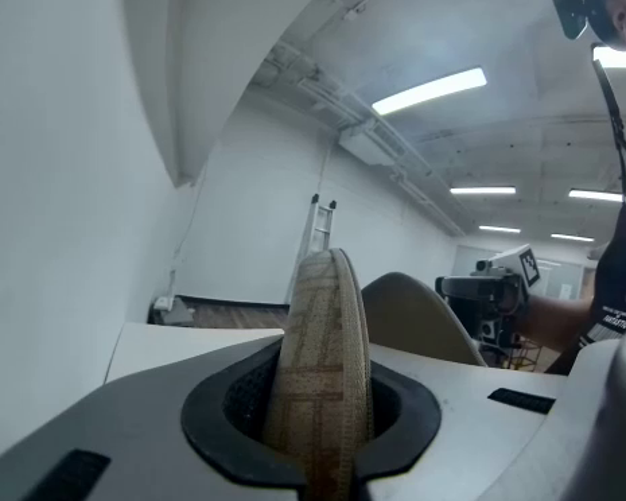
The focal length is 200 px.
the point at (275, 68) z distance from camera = 6.7 feet.
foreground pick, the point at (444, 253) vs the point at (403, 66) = The point at (403, 66).
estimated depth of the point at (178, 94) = 1.5 feet.
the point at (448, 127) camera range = 8.8 feet.
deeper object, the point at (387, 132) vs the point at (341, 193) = The point at (341, 193).
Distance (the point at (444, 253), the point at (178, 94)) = 25.9 feet.
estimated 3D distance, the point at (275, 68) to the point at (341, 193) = 7.7 feet.
